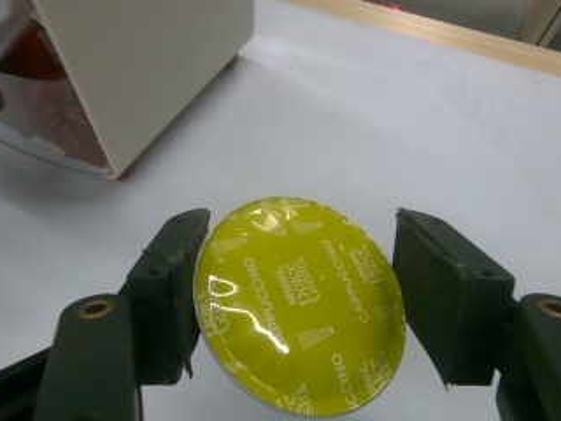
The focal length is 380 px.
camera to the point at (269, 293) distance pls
8.6 cm
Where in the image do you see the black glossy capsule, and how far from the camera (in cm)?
Not in view
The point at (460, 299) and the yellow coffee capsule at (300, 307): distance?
3.2 cm
